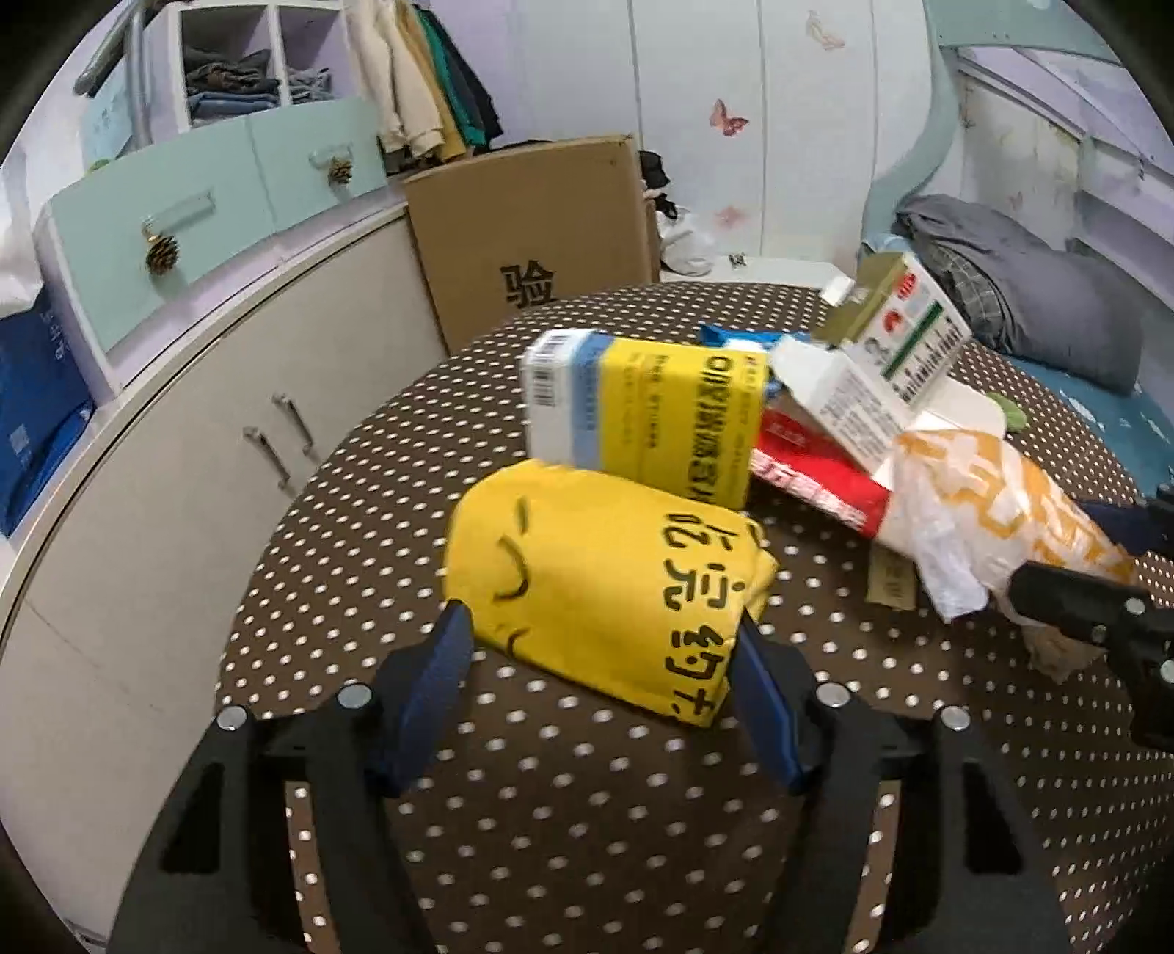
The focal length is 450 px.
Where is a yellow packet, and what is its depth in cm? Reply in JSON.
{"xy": [610, 580], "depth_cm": 11.7}
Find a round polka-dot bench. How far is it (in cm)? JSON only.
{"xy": [588, 808], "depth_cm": 10.7}
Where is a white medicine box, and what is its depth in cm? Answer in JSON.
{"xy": [881, 368], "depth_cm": 13.9}
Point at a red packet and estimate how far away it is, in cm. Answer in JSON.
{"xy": [815, 478], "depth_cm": 14.8}
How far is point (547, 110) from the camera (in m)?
1.03
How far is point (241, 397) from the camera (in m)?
0.43
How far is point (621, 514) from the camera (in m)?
0.13
